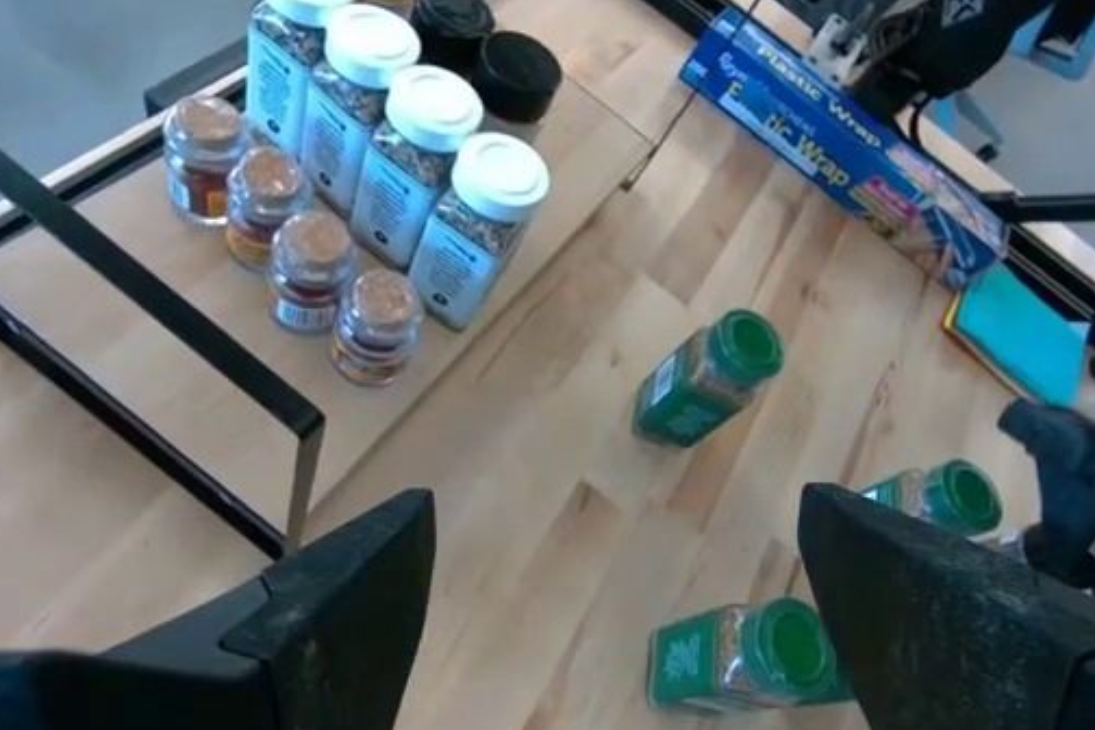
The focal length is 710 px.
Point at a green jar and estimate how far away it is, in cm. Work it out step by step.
Position in the image: (741, 657)
Opposite edges: (739, 607), (750, 709)
Span in pixels = √((750 − 739)² + (709 − 607)²) = 103 px
True span ≈ 5.1 cm
Depth = focal length × true span ÷ span in pixels = 710 × 5.1 ÷ 103 = 35.2 cm
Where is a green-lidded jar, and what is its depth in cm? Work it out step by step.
Position in the image: (698, 389)
Opposite edges: (678, 351), (735, 413)
Span in pixels = √((735 − 678)² + (413 − 351)²) = 84 px
True span ≈ 5.2 cm
Depth = focal length × true span ÷ span in pixels = 710 × 5.2 ÷ 84 = 44.0 cm
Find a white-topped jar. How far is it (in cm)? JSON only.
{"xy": [422, 133], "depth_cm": 32.6}
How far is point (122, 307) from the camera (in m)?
0.345
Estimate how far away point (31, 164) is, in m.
1.313
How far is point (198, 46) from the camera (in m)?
1.586
